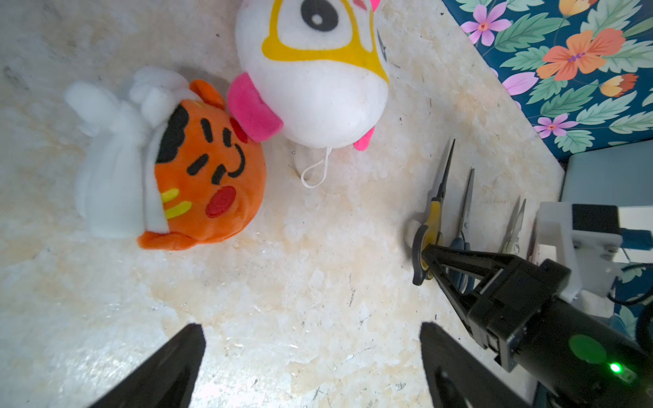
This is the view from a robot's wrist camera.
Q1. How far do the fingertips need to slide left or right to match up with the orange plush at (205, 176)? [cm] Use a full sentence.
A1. To line the gripper up with the orange plush at (205, 176), it needs to move 6.0 centimeters to the left.

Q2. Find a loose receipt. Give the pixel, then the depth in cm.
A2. The camera can't see the loose receipt from here.

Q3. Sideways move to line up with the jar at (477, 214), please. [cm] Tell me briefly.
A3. No jar in view, so I can't say.

